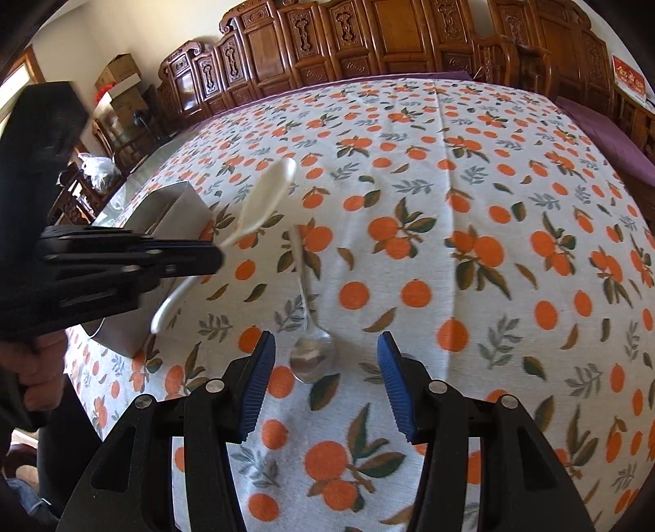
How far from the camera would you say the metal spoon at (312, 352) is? about 0.144 meters
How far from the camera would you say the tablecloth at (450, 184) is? about 0.204 meters
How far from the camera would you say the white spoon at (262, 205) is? about 0.166 meters
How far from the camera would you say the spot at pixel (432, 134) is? about 0.262 meters
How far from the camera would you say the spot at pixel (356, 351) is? about 0.148 meters
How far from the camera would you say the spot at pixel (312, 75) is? about 0.980 meters
